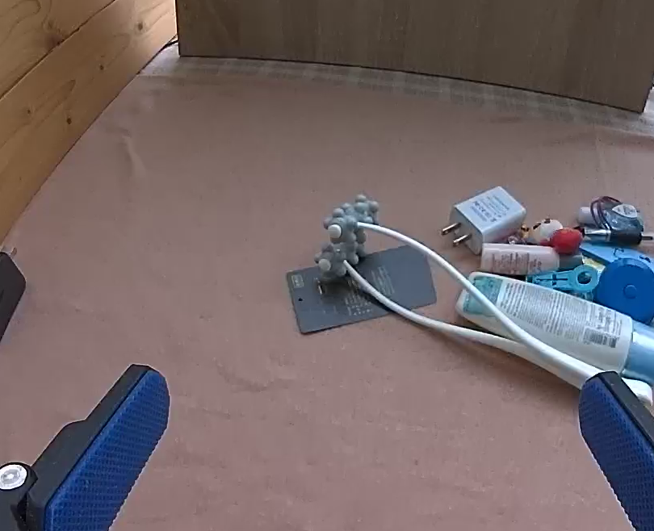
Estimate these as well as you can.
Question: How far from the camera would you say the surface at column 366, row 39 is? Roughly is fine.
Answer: Depth: 49 cm.

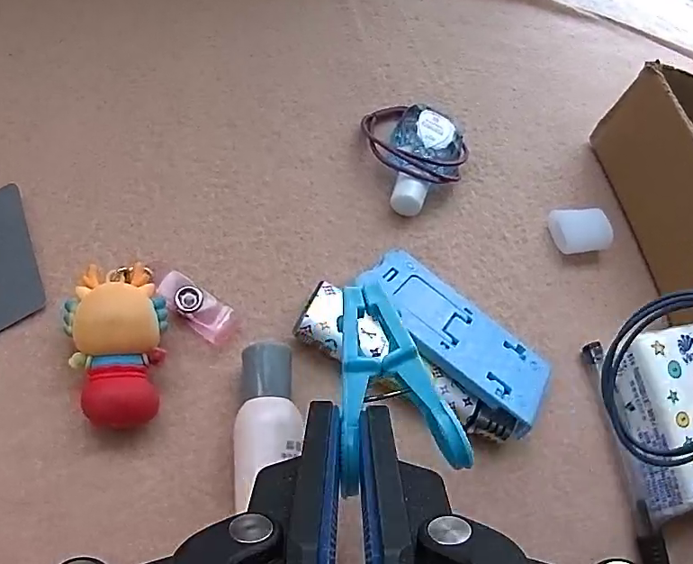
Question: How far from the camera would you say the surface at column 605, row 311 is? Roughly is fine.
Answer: Depth: 23 cm.

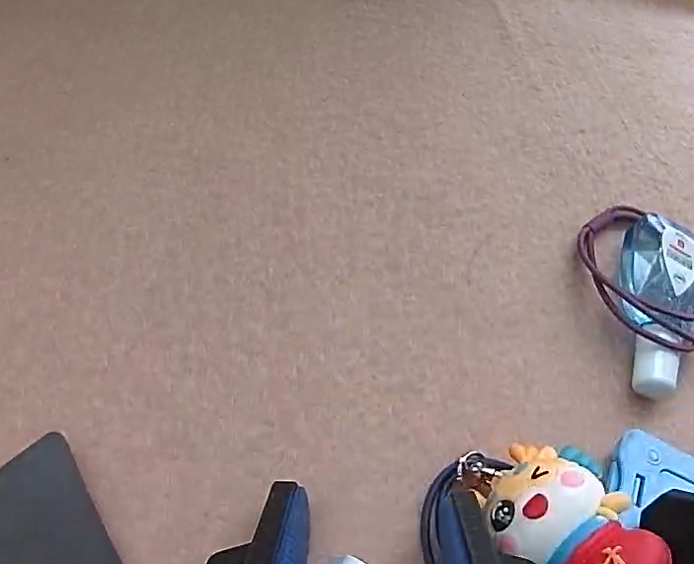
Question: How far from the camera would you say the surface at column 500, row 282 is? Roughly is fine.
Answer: Depth: 16 cm.

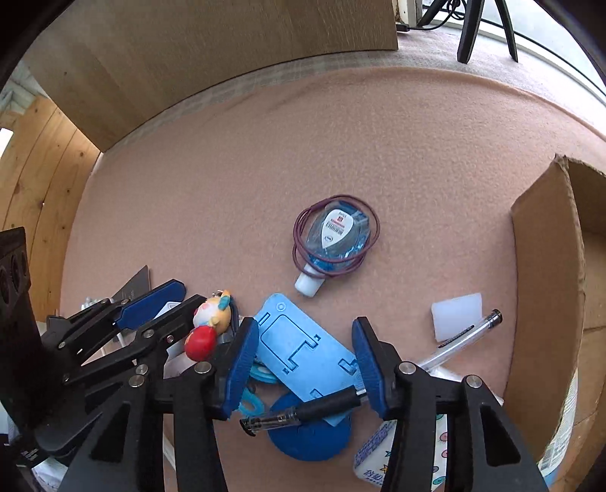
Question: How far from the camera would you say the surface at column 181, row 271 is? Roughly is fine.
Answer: Depth: 15 cm.

